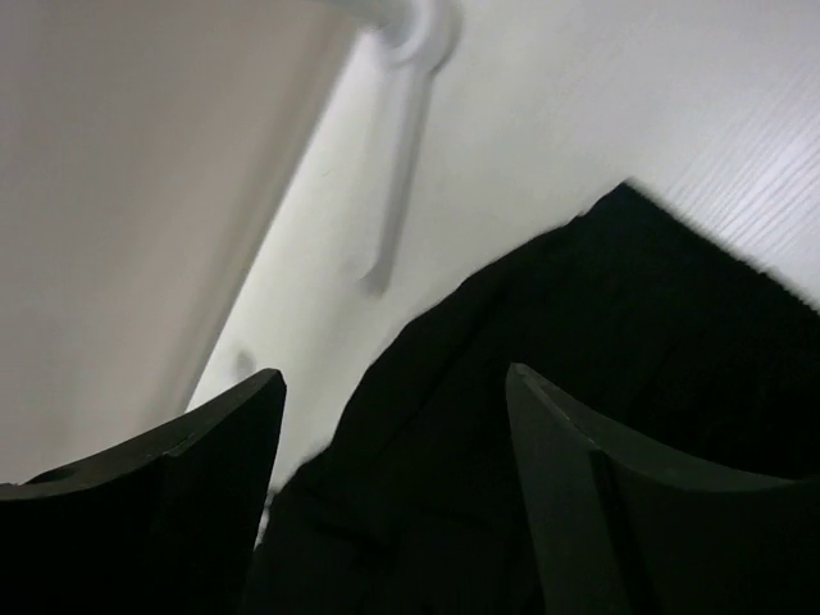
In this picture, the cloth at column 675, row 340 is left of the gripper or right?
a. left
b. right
b.
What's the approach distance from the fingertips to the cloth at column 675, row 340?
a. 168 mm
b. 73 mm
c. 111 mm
b.
